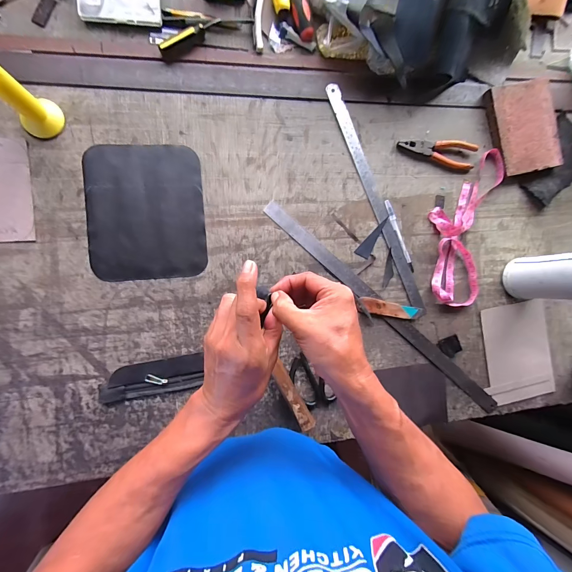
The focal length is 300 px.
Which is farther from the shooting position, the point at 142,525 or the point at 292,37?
the point at 292,37

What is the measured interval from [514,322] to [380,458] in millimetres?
529

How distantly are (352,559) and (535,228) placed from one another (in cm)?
73.8

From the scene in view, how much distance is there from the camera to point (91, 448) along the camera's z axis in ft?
1.654

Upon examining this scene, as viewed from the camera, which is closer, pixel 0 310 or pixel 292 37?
pixel 0 310

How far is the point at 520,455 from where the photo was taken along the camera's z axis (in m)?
1.378

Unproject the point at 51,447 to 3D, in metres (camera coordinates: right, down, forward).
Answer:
(-0.390, 0.269, 0.495)

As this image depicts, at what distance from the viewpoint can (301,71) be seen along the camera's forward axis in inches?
22.01

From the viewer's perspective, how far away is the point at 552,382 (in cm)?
66.4

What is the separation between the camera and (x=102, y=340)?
50.2 centimetres

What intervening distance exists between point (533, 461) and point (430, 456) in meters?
1.537

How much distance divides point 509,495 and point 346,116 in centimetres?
192.8

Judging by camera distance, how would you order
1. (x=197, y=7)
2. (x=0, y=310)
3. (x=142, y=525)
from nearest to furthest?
1. (x=142, y=525)
2. (x=0, y=310)
3. (x=197, y=7)

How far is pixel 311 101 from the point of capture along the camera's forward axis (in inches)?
22.24

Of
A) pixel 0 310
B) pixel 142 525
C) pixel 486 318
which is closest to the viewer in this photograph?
pixel 142 525

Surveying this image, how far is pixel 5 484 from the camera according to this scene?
0.484 meters

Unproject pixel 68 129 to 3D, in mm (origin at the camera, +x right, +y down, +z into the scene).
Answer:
(-361, -261, 494)

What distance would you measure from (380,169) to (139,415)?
64.0 cm

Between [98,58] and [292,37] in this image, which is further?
[292,37]

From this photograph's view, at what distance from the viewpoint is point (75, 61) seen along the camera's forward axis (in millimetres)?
490

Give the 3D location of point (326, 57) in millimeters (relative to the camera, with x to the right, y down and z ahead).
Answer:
(78, -443, 575)

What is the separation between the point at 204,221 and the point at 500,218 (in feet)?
2.037

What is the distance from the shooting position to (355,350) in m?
0.273
